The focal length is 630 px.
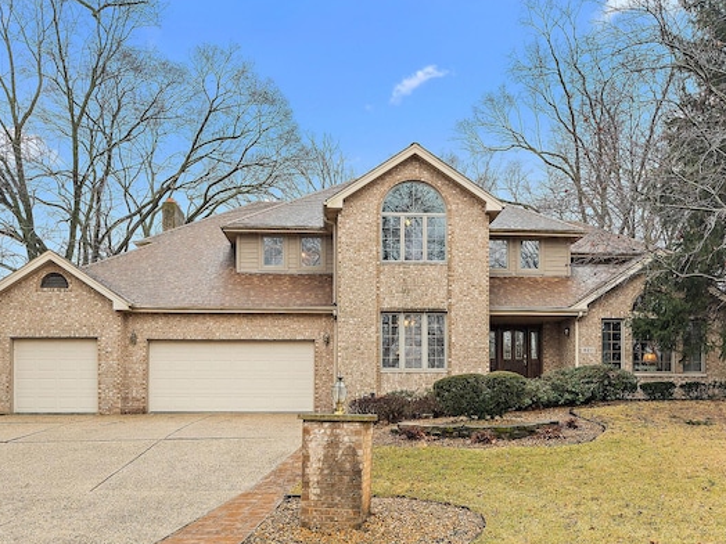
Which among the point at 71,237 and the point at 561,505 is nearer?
the point at 561,505

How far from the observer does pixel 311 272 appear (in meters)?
19.0

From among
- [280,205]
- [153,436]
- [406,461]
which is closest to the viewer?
[406,461]

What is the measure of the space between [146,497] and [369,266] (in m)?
9.52

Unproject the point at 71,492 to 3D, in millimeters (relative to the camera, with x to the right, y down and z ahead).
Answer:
(-3974, 3004, 8675)

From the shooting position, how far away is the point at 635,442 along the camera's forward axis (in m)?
10.8

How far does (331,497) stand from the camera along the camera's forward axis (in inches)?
259

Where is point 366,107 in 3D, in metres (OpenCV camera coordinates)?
(0.15, -7.04, 27.16)

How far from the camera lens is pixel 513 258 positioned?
765 inches

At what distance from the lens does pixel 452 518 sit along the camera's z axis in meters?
7.07

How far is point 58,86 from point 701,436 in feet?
89.7

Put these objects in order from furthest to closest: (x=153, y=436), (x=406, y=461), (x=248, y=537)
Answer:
(x=153, y=436) → (x=406, y=461) → (x=248, y=537)

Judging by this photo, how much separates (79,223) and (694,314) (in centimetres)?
2439

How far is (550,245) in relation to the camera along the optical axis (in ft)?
64.2

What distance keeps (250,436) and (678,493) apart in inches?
320

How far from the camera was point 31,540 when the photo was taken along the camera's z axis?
6.57 meters

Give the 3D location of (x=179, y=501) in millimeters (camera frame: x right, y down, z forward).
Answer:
(-2349, 2946, 8120)

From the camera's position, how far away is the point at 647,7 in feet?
44.1

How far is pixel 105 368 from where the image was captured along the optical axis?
17.0 metres

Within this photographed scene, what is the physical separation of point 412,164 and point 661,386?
8991mm

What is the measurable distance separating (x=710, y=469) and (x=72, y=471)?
31.3 feet

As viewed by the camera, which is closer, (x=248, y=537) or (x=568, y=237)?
(x=248, y=537)

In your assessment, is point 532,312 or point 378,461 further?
point 532,312
